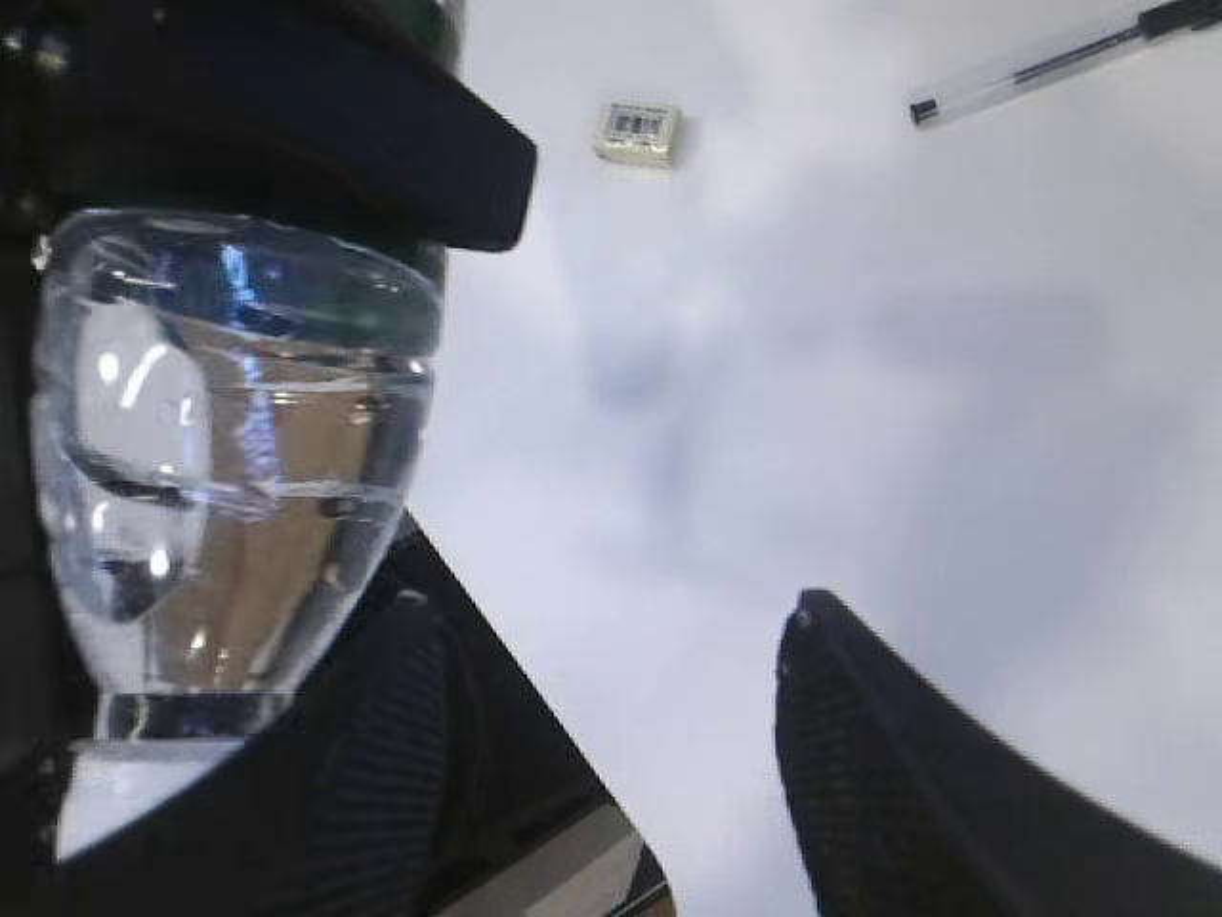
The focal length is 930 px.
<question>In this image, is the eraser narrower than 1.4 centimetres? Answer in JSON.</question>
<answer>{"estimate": false}</answer>
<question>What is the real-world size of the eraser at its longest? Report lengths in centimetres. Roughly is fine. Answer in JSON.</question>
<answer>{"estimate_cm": 3}</answer>
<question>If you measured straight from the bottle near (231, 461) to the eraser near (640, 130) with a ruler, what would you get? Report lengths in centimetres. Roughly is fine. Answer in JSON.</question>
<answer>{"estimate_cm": 29}</answer>
